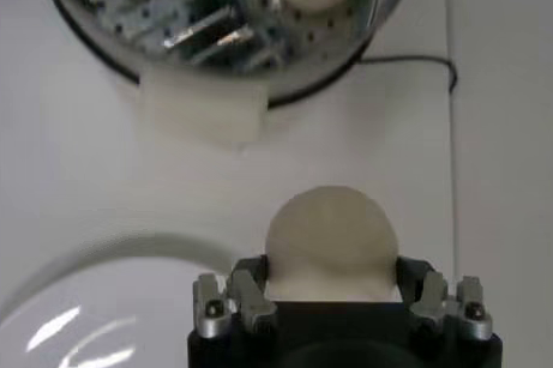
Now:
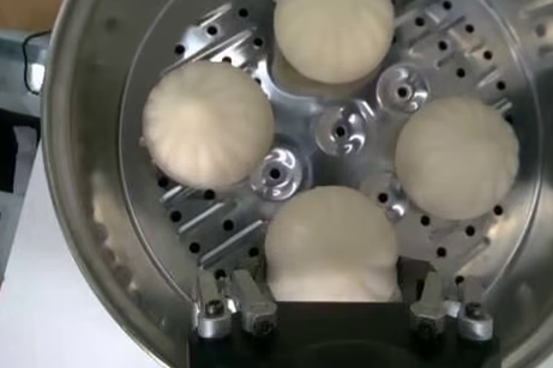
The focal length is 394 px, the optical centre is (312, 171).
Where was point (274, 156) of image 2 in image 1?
out of view
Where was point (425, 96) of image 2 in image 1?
out of view
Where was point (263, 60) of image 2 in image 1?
out of view
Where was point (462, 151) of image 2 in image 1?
out of view
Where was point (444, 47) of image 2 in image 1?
out of view
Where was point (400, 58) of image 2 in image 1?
out of view
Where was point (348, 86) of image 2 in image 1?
out of view
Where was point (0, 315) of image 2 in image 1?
out of view
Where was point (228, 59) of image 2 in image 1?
out of view
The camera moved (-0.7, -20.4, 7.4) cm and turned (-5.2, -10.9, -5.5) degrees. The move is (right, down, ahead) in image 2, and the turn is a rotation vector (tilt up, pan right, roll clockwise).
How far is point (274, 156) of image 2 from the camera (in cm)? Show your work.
Same point in image 1: out of view, so can't triangulate
Estimated depth ≈ 25.8 cm
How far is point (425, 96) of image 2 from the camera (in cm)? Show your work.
Same point in image 1: out of view, so can't triangulate
Estimated depth ≈ 26.9 cm
